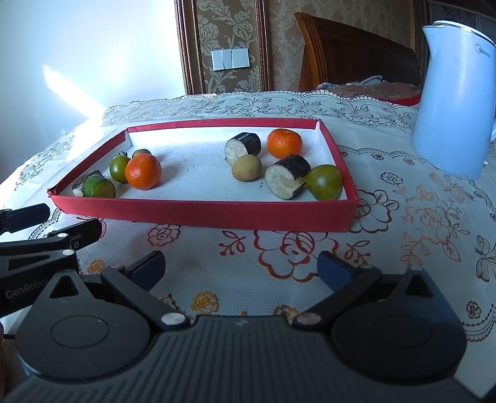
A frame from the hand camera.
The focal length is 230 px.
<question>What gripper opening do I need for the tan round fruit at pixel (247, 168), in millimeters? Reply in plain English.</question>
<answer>Width-wise, the tan round fruit at pixel (247, 168) comes in at 31 millimeters.</answer>
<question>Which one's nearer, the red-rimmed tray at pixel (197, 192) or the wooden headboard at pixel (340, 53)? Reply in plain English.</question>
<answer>Looking at the red-rimmed tray at pixel (197, 192) and the wooden headboard at pixel (340, 53), the camera sits closer to the red-rimmed tray.</answer>
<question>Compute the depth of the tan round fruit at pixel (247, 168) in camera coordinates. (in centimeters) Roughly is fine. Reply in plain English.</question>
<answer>Relative to the camera, the tan round fruit at pixel (247, 168) sits at a depth of 23 centimeters.</answer>
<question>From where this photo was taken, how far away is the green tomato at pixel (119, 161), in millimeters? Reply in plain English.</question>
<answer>Measured from the camera, the green tomato at pixel (119, 161) is 252 millimeters away.</answer>
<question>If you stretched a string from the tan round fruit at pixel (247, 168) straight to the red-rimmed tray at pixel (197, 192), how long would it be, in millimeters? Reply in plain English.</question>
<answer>A string stretched from the tan round fruit at pixel (247, 168) to the red-rimmed tray at pixel (197, 192) would measure 57 millimeters.</answer>
